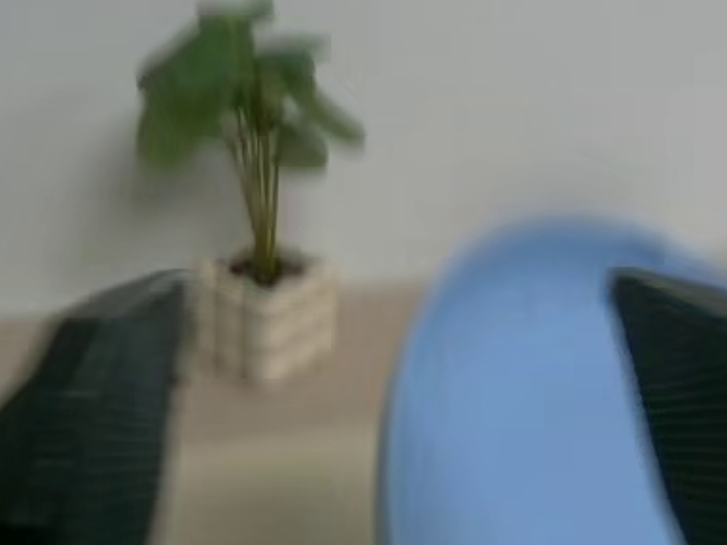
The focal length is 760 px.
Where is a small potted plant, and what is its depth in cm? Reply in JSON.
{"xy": [231, 86], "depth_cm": 51.9}
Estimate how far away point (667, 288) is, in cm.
9.1
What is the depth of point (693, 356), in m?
0.082
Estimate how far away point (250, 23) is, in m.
0.517
